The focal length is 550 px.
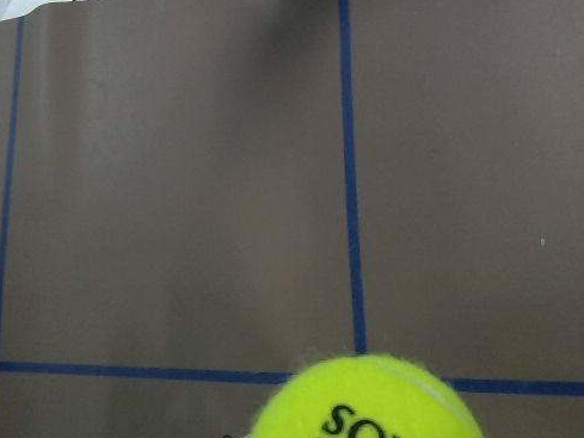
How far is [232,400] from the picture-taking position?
49.4 centimetres

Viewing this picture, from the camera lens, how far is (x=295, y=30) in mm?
515

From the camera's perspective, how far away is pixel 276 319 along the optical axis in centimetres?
48.7

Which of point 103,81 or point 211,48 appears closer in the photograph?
point 211,48

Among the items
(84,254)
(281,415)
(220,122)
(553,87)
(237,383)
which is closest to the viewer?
(281,415)

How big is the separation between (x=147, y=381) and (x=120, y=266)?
0.114 m

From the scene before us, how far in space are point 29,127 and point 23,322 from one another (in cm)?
21.6

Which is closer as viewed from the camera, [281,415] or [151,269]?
[281,415]

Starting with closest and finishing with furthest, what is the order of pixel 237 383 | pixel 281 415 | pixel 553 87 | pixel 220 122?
1. pixel 281 415
2. pixel 553 87
3. pixel 237 383
4. pixel 220 122

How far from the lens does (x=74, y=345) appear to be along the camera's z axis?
1.863 ft

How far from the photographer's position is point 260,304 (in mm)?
494

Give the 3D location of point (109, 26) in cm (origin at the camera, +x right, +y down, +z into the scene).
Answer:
(-20.0, -21.1, 60.5)

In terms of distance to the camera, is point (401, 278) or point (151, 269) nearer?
point (401, 278)

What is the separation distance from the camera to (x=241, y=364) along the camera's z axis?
0.494 meters

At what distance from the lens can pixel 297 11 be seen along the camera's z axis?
516 millimetres

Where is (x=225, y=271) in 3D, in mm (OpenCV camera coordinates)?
(-61, 48, 513)

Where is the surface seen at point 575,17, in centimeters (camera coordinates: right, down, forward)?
(22.4, -16.0, 42.0)

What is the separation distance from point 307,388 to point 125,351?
436mm

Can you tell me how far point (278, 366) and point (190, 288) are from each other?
4.45 inches

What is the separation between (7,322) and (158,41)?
339mm

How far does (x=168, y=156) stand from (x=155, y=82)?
0.272ft

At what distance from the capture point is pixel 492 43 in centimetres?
44.2

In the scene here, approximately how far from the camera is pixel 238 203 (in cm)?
51.6
